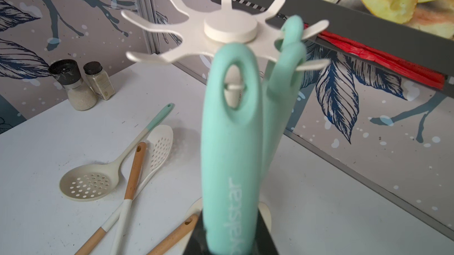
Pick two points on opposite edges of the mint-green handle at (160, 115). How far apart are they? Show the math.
Physical size ≈ 10.7 cm
Edges: (147, 130), (173, 103)
Apparent size = √((173 - 147)² + (130 - 103)²) = 37 px
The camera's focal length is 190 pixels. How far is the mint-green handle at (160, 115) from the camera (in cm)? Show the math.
Depth = focal length · physical size / apparent size = 190 · 10.7 / 37 = 54.9 cm
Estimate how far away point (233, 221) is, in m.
0.06
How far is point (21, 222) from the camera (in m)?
0.37
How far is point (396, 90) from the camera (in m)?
0.39
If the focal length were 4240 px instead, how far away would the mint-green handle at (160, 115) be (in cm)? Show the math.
Depth = focal length · physical size / apparent size = 4240 · 10.7 / 37 = 1226.2 cm
